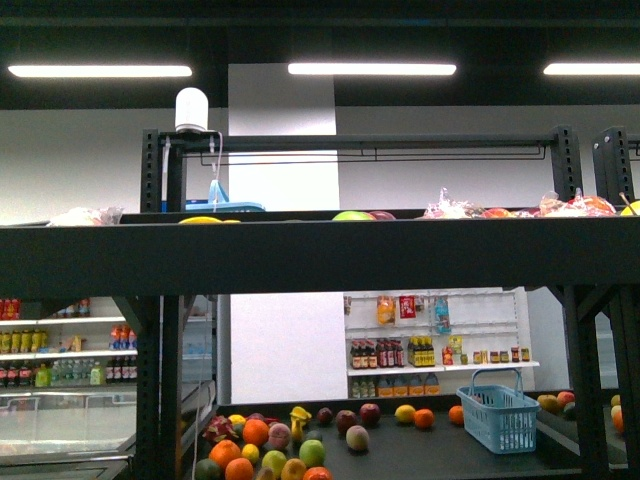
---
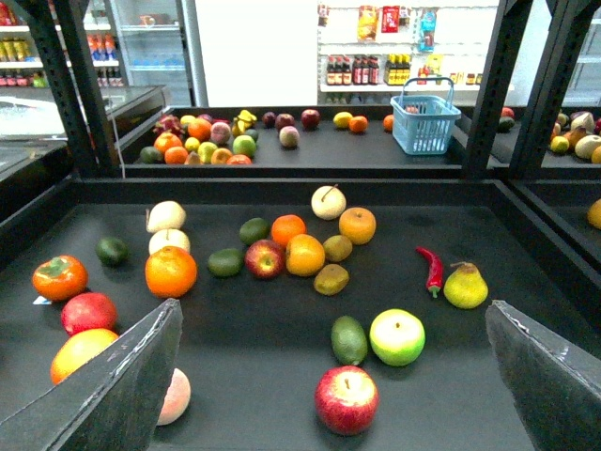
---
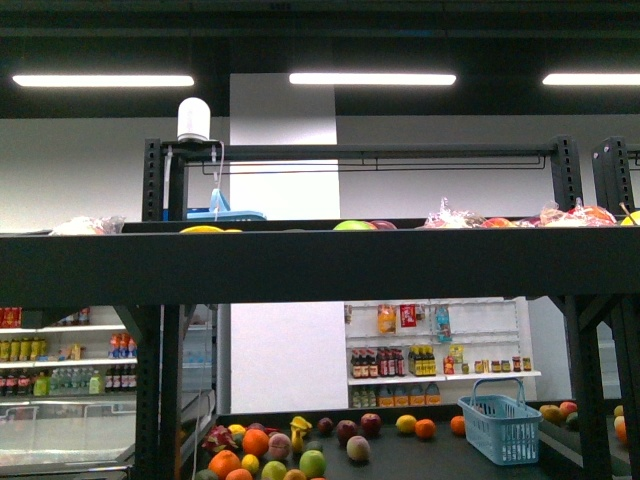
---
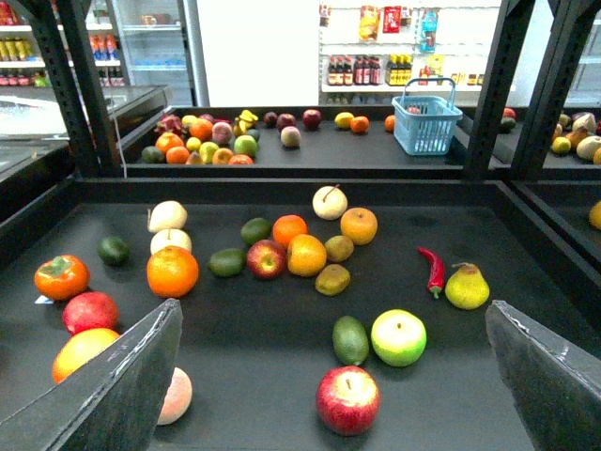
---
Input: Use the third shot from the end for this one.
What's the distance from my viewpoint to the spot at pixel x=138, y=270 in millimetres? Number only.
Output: 805
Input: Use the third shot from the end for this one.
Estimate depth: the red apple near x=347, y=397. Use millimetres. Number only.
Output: 473
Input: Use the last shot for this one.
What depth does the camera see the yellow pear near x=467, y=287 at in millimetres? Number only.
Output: 680
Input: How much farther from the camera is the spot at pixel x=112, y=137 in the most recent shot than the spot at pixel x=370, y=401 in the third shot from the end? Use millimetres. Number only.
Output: 583
